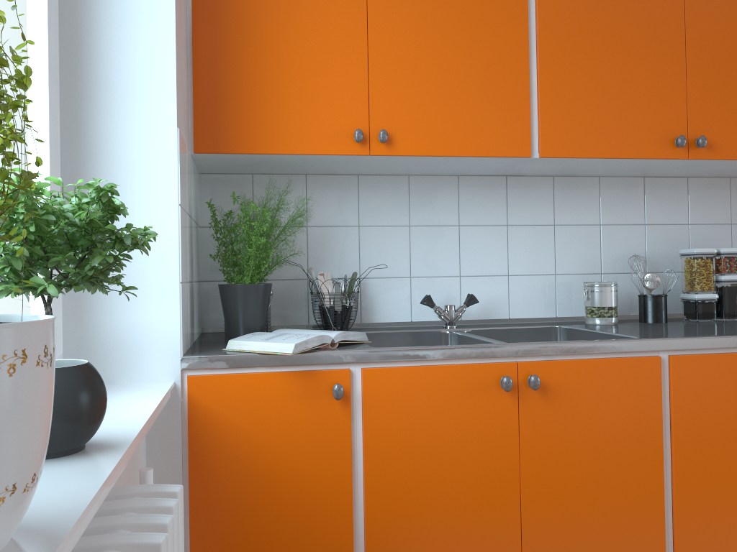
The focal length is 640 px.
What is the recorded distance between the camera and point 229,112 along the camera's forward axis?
1.86m

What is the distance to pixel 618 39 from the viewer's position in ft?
6.76

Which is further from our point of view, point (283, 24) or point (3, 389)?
point (283, 24)

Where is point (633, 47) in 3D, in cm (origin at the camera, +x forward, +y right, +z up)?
(207, 92, 72)

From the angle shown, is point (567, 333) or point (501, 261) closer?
point (567, 333)

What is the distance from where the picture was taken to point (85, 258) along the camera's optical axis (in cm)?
96

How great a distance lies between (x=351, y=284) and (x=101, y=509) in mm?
1374

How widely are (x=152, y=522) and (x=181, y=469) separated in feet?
2.29

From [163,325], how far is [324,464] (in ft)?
1.71

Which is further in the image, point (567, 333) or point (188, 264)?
point (567, 333)

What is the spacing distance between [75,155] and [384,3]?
1027 mm

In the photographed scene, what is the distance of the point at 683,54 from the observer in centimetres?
210

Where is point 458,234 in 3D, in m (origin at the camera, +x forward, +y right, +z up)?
(2.34, 0.40, 0.13)

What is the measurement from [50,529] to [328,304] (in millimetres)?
1473

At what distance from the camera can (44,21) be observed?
1326 mm

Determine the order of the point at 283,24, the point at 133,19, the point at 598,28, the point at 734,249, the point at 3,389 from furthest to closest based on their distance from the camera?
the point at 734,249
the point at 598,28
the point at 283,24
the point at 133,19
the point at 3,389

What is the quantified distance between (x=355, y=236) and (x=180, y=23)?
934 mm

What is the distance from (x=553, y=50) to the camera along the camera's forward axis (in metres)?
2.02

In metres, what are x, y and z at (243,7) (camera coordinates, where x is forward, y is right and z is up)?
(1.87, -0.31, 0.77)

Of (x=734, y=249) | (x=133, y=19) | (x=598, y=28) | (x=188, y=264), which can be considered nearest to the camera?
(x=133, y=19)

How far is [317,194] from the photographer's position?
2259mm

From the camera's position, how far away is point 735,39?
2130 mm

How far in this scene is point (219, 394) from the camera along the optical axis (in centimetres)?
154
